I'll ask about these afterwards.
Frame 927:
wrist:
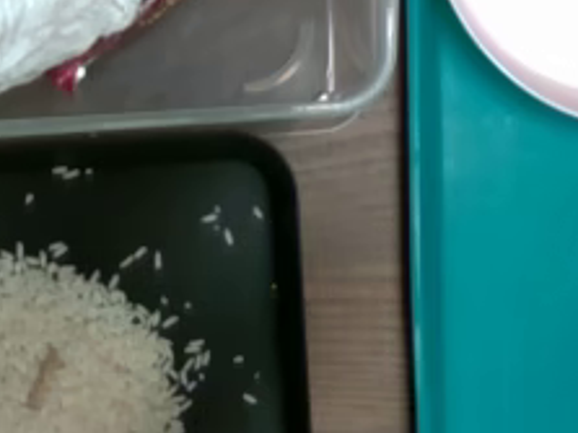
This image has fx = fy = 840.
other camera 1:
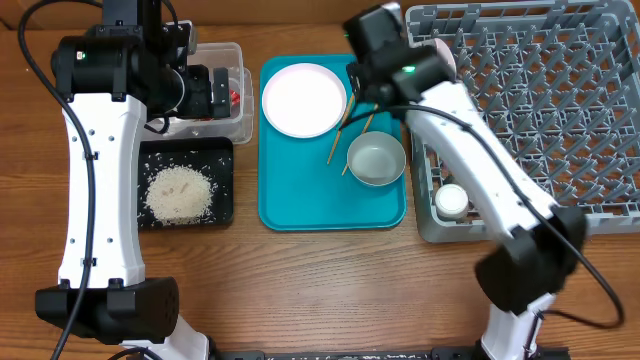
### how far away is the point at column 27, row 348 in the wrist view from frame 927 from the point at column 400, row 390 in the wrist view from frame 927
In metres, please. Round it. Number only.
0.16

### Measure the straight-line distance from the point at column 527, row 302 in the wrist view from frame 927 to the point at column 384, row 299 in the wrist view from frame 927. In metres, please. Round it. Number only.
0.06

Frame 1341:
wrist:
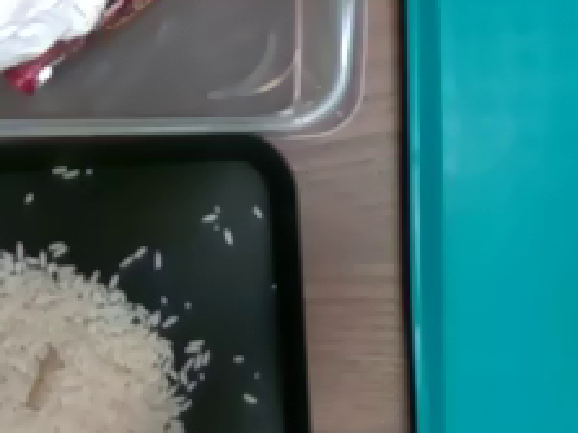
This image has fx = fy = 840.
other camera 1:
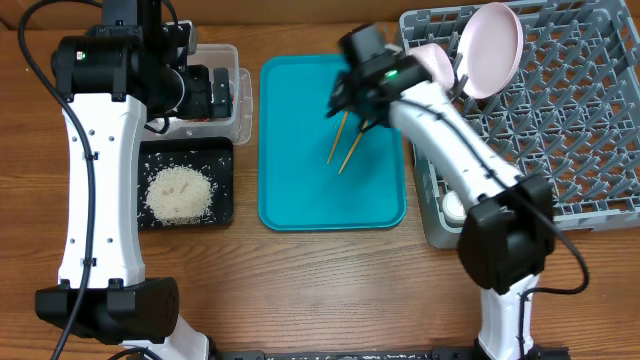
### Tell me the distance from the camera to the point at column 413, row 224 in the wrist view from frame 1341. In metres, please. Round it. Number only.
0.36

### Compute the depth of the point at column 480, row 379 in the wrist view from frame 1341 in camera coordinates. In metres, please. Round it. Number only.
0.37

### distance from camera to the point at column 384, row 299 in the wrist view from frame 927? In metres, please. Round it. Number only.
0.37

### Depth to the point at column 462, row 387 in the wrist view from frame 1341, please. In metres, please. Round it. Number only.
0.37

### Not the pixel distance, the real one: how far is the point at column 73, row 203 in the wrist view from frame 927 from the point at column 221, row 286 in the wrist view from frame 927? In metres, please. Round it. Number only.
0.07

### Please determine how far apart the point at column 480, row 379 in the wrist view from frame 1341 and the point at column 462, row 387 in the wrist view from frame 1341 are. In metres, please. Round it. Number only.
0.01

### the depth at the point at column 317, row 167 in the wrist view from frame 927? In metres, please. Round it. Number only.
0.37

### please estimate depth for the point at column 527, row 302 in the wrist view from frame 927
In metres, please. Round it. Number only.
0.37

